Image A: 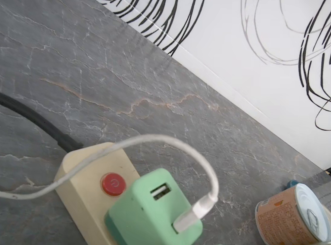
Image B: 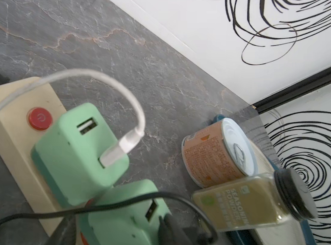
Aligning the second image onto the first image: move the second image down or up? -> down
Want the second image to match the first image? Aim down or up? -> up
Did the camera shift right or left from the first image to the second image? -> right
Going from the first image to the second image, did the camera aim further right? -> yes
